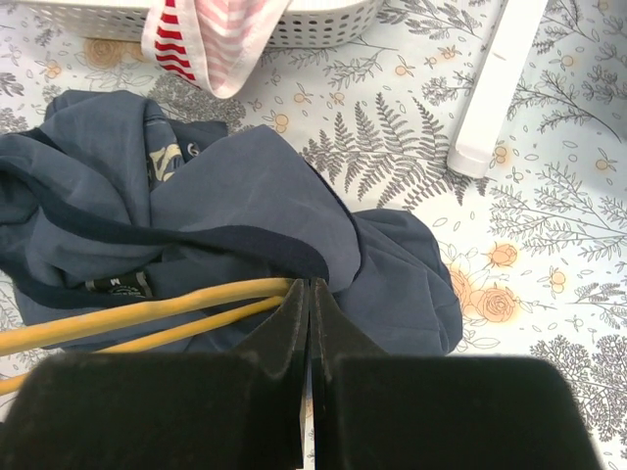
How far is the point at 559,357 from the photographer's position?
0.292 meters

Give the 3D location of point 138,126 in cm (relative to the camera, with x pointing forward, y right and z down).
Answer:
(25.9, -11.9, -7.6)

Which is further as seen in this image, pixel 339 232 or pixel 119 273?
pixel 119 273

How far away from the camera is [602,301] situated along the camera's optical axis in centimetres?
29.3

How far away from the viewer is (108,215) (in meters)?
0.248

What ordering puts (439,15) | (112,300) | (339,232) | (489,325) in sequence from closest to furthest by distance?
(339,232)
(112,300)
(489,325)
(439,15)

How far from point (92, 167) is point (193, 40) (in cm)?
11.3

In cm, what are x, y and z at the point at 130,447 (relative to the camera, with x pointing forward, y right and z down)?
(3.0, -1.4, 1.6)

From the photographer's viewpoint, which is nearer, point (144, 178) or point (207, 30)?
point (207, 30)

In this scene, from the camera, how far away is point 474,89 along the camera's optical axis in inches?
11.69

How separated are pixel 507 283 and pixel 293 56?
0.258 meters

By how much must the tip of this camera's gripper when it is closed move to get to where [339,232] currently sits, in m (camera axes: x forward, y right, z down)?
(0.071, 0.016, -0.023)

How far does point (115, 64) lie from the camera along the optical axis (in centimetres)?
34.3

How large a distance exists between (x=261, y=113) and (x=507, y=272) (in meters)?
0.240

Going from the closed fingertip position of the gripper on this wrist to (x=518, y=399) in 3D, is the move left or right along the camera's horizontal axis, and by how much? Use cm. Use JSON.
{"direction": "right", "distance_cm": 1.8}

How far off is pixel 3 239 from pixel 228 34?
0.729 ft

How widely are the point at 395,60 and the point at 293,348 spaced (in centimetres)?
30.6

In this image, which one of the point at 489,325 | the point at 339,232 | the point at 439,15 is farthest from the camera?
the point at 439,15

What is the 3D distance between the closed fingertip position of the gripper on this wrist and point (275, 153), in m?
0.120

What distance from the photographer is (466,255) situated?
30.4 cm

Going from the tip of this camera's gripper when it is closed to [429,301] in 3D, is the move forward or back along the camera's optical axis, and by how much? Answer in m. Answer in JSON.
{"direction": "forward", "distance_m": 0.089}

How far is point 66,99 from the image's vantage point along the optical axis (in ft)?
1.022

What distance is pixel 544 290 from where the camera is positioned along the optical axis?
29.7cm

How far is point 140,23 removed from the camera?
292 mm

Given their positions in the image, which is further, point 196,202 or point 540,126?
point 540,126

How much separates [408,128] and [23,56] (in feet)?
1.168

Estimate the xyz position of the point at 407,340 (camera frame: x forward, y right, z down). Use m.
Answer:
(0.233, 0.056, 0.061)
